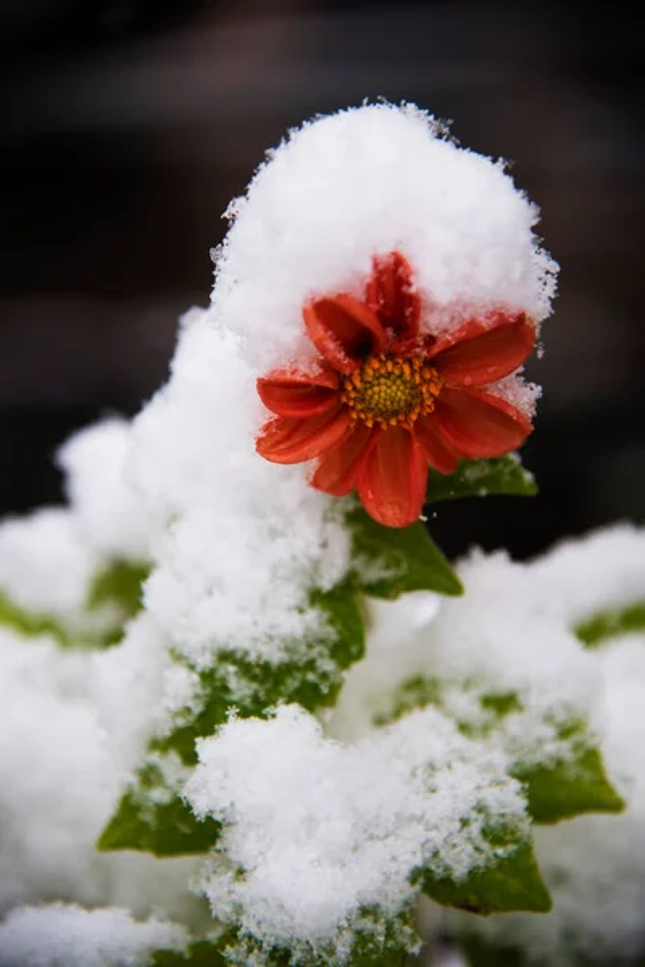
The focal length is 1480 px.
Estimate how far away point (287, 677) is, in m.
0.386
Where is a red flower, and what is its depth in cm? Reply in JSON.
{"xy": [395, 394], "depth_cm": 34.9}
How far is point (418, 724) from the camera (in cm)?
41.7
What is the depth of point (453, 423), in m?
0.358
